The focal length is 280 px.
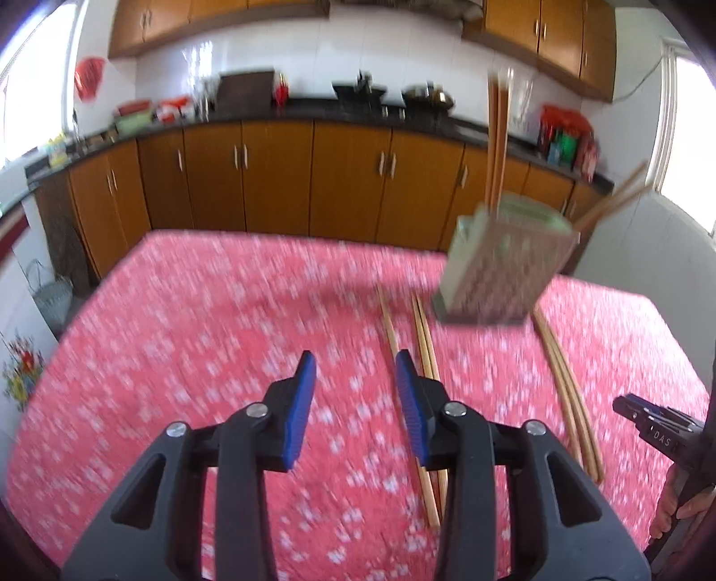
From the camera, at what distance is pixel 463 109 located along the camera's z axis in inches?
59.76

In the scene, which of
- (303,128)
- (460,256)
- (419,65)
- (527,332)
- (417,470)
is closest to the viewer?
(417,470)

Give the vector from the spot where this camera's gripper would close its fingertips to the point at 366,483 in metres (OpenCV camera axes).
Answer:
(0.008, 0.106, 0.035)

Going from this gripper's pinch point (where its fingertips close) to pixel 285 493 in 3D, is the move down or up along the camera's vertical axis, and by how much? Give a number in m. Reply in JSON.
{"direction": "down", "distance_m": 0.108}

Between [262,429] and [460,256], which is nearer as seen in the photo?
[262,429]

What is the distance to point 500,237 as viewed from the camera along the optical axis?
0.227 m

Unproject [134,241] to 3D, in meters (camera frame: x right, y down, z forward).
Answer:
(-1.454, -0.331, 1.352)

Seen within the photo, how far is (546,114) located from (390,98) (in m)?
1.192

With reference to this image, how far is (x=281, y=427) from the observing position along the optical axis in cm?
7.2

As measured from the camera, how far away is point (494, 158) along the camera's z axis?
0.174 meters

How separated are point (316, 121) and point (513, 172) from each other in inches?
43.02

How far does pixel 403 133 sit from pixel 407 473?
1.383m

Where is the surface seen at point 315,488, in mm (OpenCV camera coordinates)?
(-29, 141, 159)

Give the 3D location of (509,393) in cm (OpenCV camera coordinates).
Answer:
(15.6, 10.4, 23.6)

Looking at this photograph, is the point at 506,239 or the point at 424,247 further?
the point at 424,247

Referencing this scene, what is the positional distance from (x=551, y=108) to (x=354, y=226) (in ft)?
5.950

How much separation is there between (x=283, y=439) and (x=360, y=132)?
1.397 metres

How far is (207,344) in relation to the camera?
0.795ft

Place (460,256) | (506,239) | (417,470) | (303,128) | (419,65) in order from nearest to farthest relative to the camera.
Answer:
(417,470)
(506,239)
(460,256)
(303,128)
(419,65)

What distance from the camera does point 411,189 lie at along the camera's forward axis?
54.41 inches

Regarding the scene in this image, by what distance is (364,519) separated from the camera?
143 millimetres

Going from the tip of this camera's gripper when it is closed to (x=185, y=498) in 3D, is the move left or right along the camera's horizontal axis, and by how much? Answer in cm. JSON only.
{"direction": "left", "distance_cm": 4.2}

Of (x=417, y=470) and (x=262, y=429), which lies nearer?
(x=262, y=429)

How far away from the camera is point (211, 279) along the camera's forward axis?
1.044 feet

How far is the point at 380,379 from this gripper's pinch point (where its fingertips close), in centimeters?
12.3

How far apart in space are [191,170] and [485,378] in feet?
5.589

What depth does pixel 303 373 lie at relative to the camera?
0.100 metres
